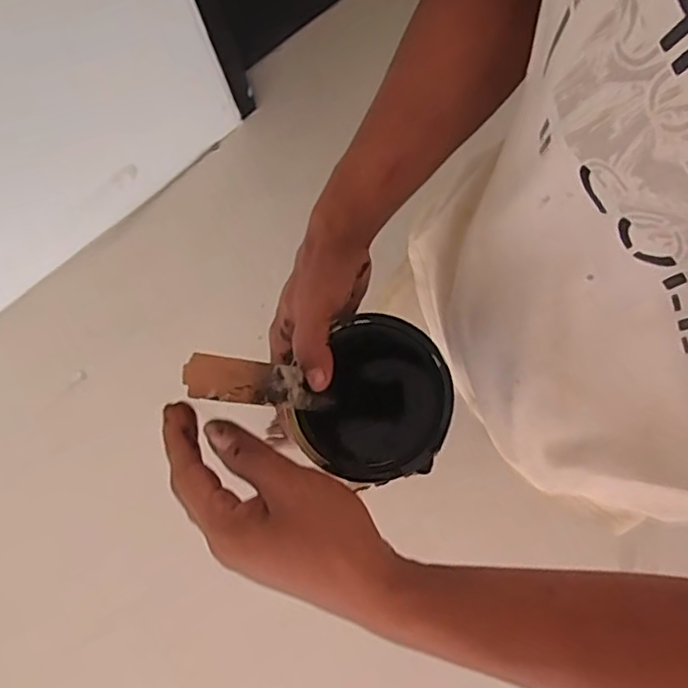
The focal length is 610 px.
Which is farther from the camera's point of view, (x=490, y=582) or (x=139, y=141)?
(x=139, y=141)

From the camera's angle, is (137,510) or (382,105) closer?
(382,105)

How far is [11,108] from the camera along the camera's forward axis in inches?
45.57

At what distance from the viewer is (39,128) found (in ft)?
3.965

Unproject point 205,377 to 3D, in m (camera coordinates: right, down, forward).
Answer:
(-0.079, 0.019, 0.349)

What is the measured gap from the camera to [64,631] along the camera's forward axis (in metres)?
1.416

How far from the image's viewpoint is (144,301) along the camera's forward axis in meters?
1.549

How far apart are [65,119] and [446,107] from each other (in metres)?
1.066

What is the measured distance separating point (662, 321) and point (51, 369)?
1444 mm

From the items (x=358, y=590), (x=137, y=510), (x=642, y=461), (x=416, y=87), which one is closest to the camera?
(x=358, y=590)

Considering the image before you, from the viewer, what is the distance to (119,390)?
1523mm

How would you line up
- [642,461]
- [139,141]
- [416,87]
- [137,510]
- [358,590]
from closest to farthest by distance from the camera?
[358,590] → [642,461] → [416,87] → [139,141] → [137,510]

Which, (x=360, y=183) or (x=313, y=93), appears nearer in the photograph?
(x=360, y=183)

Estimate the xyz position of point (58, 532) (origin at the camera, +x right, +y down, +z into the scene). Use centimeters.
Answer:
(-68.2, 45.0, 145.7)

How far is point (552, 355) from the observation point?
386 millimetres

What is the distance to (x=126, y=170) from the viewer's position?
1363mm

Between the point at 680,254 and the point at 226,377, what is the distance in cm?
24.5

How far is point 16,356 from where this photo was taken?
1442 millimetres

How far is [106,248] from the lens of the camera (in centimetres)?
148.0

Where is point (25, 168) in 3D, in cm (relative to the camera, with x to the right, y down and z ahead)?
(-65.2, -36.0, 124.6)

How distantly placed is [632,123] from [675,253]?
68mm

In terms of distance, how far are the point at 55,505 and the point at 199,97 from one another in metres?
1.017

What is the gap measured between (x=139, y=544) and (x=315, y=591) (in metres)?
1.355
